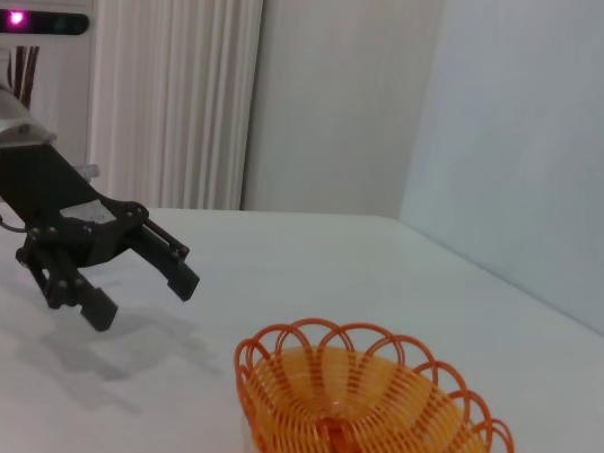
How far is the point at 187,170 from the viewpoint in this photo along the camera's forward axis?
6.231 feet

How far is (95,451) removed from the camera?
340 millimetres

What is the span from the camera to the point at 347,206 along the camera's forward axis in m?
1.378

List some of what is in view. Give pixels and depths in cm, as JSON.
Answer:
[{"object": "white ribbed vertical curtain", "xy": [173, 86], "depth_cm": 182.1}]

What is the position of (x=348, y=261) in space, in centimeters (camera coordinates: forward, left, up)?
(69.8, -4.7, -3.6)

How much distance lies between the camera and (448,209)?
80.3 centimetres

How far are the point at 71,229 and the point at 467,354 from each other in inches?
11.76

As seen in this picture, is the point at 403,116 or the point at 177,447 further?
the point at 403,116

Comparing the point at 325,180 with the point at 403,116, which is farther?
the point at 325,180

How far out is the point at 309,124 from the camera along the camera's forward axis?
61.42 inches

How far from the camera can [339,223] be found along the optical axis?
841 mm

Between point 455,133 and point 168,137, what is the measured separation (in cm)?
119.3

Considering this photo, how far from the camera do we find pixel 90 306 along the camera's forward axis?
438mm

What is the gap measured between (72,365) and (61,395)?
36 millimetres

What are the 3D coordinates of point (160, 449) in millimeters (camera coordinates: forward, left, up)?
(349, 72, -114)

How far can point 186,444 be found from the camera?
35.5 centimetres

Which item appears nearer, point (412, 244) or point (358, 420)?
point (358, 420)

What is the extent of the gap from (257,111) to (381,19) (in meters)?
0.679
